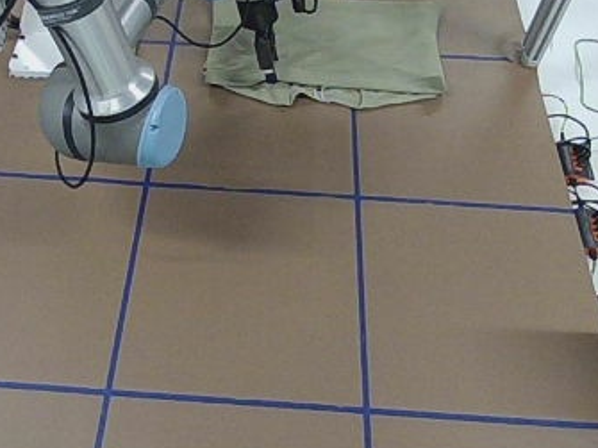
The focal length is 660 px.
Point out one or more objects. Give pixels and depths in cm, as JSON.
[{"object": "orange black connector block", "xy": [575, 154], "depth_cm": 136.5}]
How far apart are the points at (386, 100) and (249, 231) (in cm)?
43.5
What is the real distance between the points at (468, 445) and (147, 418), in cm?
48.2
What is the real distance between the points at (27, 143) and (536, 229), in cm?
97.9
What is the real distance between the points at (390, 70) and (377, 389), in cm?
71.8
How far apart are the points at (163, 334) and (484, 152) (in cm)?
72.5
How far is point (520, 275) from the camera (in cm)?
114.7
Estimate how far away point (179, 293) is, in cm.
112.2
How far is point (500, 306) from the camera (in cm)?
111.2
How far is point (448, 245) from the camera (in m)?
1.182
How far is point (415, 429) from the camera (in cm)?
99.2
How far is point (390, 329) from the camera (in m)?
1.087
